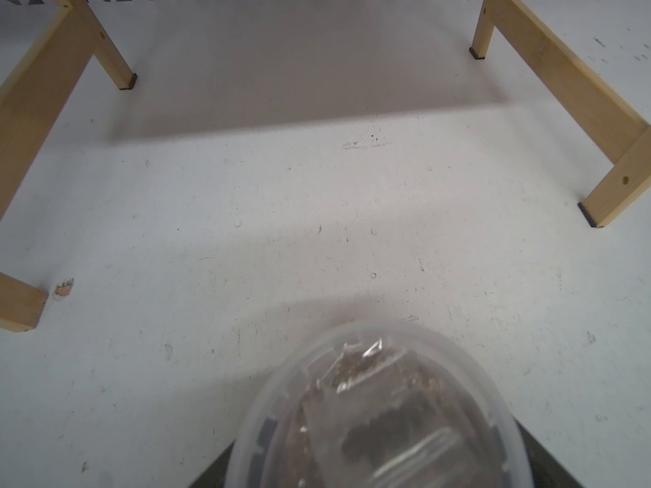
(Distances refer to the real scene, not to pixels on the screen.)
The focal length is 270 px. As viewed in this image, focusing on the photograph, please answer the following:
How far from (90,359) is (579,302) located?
0.856 ft

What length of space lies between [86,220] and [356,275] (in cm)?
17.6

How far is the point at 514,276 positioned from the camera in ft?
0.483

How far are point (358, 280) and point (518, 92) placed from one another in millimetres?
242

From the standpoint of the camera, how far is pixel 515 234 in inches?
6.39

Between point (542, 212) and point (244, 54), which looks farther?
point (244, 54)

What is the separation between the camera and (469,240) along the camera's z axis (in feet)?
0.537

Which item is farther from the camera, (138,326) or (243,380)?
(138,326)

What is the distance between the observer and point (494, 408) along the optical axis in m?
0.112

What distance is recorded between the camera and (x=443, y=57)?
0.283 m

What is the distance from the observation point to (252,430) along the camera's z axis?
0.274ft

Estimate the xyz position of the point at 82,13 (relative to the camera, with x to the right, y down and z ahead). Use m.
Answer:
(-0.170, -0.154, 0.239)

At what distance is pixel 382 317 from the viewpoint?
0.471 feet

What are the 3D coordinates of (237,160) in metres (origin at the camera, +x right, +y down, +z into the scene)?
(-0.063, -0.057, 0.221)

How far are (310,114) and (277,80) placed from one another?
0.061m

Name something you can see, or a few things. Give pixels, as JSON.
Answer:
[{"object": "seed container", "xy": [379, 405]}]

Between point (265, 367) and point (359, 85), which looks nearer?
point (265, 367)

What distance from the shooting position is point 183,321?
0.156 m
